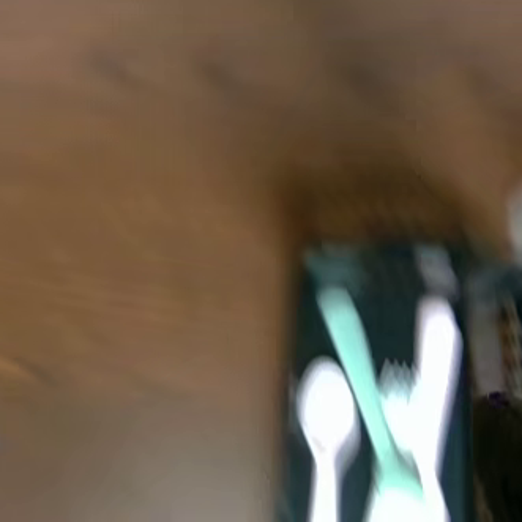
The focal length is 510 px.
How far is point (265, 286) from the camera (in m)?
0.361
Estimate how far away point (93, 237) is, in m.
0.380
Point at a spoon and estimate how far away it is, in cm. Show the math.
Position in the image: (327, 417)
Edge pixels: (307, 441), (358, 435)
Size in the image = sqrt((358 - 307)^2 + (441 - 435)^2) = 51 px
True size: about 3.3 cm
Depth = focal length * true size / size in the image = 510 * 3.3 / 51 = 33.0 cm
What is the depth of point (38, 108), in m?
0.411
